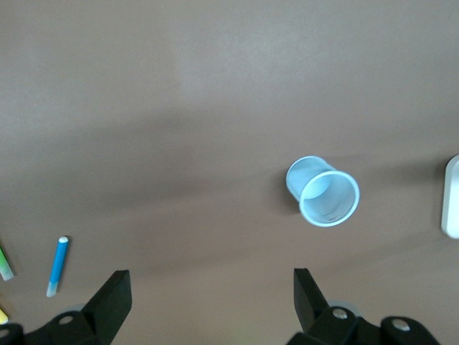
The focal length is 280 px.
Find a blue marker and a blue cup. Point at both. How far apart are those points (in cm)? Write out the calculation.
Blue marker: at (61, 249), depth ≈ 50.7 cm
Blue cup: at (325, 192), depth ≈ 49.7 cm
Gap in the image plane ≈ 49.5 cm
Depth gap = 50.7 - 49.7 = 1.0 cm
Distance = √(gap in the image plane² + depth gap²) = √(49.5² + 1.0²) = 49.5 cm
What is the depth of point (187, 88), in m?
0.44
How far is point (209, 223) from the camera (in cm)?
51.8
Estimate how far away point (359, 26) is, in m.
0.43
